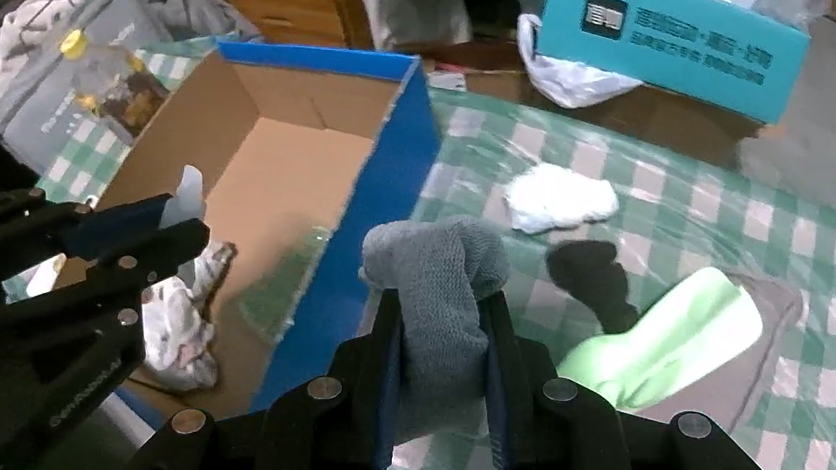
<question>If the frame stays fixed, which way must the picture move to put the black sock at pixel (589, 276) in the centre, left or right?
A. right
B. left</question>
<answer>B</answer>
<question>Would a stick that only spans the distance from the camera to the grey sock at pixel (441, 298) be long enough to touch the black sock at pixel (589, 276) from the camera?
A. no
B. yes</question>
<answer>A</answer>
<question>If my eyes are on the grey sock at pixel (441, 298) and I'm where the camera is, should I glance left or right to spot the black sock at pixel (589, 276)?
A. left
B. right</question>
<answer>B</answer>
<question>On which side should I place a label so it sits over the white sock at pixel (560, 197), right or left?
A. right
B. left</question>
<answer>A</answer>
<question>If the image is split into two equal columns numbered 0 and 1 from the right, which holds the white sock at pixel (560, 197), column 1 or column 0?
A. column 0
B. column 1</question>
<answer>A</answer>
